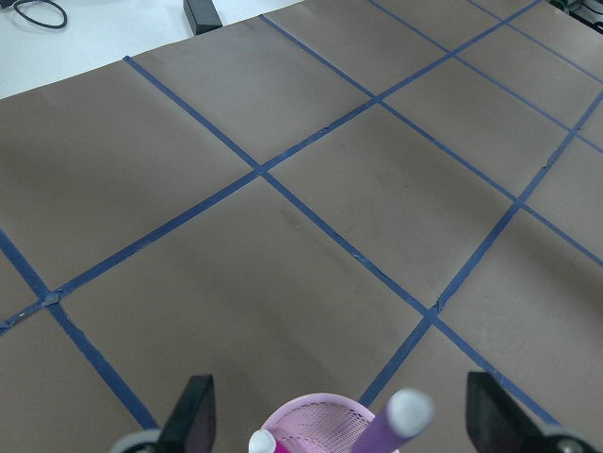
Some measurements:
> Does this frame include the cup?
Yes.
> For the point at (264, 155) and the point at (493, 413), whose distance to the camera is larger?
The point at (264, 155).
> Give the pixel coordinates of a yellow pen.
I can't tell, because I don't see any yellow pen.
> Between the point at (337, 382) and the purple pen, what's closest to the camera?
The purple pen.
